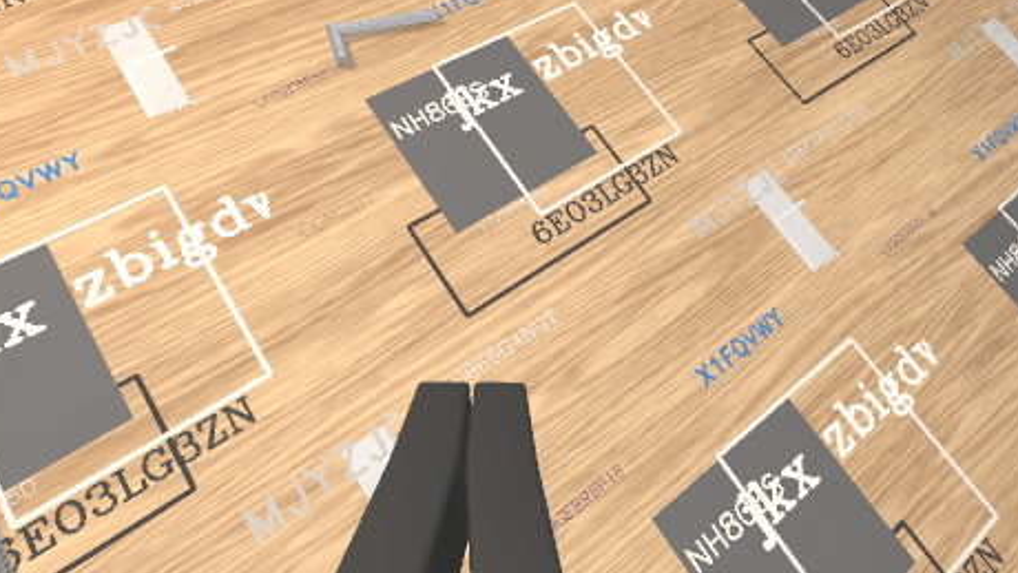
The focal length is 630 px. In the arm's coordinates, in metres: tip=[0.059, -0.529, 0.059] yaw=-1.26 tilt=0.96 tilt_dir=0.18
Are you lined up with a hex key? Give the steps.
Hex key: at (372, 25)
Going straight down, the gripper lands at: (439, 462)
Gap right in the image ≈ -0.044 m
Gap up in the image ≈ 0.191 m
Image right, in the arm's axes = (cos(yaw), sin(yaw)) = (cos(-1.26), sin(-1.26)) = (0.306, -0.952)
Image up, in the arm's axes = (-sin(yaw), cos(yaw)) = (0.952, 0.306)
Move = gap right × image right + gap up × image up = -0.044 × (0.306, -0.952) + 0.191 × (0.952, 0.306) = (0.168, 0.100) m
Target = tip + move = (0.059, -0.529) + (0.168, 0.100) = (0.227, -0.429) m
Distance to move = √(0.168² + 0.100²) = 0.196 m
Lined up (within 0.02 m)? 0.196 ≥ 0.02, so no
